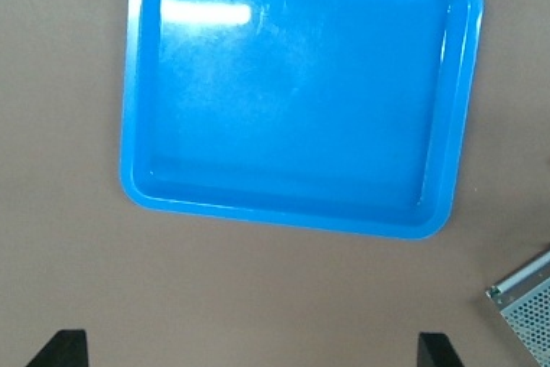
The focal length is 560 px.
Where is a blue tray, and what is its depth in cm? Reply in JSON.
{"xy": [298, 80], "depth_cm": 56.8}
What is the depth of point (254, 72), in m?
0.568
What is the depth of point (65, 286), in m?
0.617
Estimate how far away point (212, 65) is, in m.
0.568
